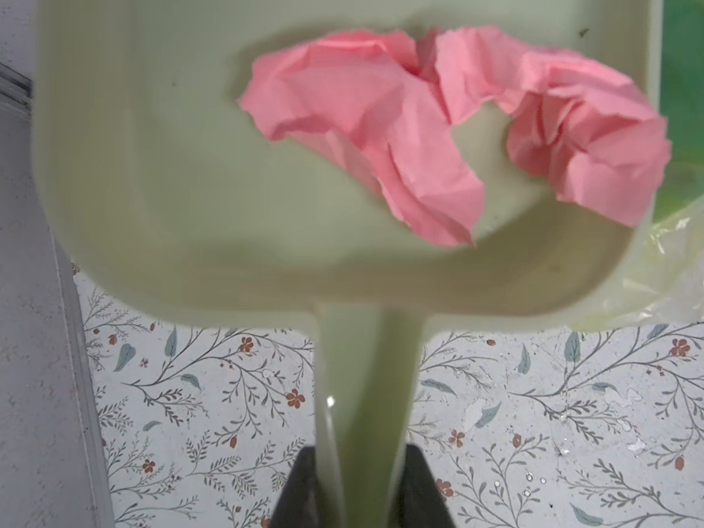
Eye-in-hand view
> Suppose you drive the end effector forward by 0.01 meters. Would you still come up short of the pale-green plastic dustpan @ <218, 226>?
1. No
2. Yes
2.
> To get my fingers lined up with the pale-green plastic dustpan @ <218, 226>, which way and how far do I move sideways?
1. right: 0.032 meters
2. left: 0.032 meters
2.
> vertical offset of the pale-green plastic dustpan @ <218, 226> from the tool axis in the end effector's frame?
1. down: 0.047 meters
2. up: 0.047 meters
2.
